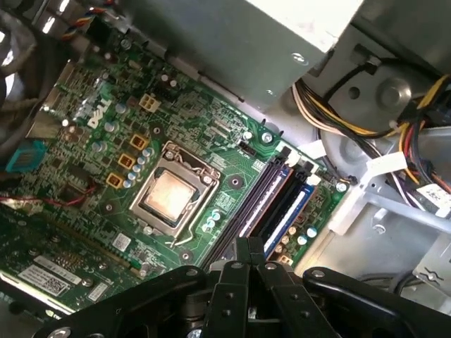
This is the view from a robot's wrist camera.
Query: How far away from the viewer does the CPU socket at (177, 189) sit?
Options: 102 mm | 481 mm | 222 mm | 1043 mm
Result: 222 mm
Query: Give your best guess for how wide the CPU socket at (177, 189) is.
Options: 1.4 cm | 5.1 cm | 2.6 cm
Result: 5.1 cm
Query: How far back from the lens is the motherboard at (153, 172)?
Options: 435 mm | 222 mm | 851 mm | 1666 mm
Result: 222 mm
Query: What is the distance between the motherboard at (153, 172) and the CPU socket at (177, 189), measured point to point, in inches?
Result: 0.9 in
